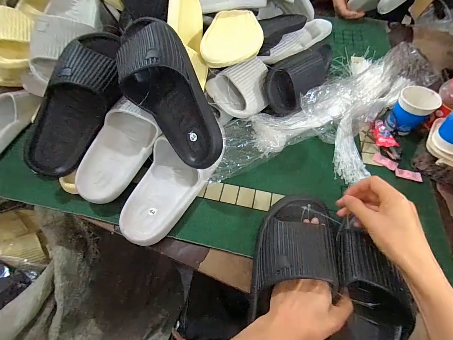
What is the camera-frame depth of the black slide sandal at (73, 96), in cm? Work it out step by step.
Edges: (107, 32), (50, 176)
Real size across the view: about 27.0 cm
Size in pixels = sqrt((107 - 50)^2 + (176 - 32)^2) = 155 px
Focal length: about 230 px
Depth = focal length * real size / size in pixels = 230 * 27.0 / 155 = 40.1 cm
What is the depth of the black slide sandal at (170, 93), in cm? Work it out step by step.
Edges: (136, 19), (201, 169)
Real size across the view: about 26.1 cm
Size in pixels = sqrt((201 - 136)^2 + (169 - 19)^2) = 163 px
Depth = focal length * real size / size in pixels = 230 * 26.1 / 163 = 36.8 cm
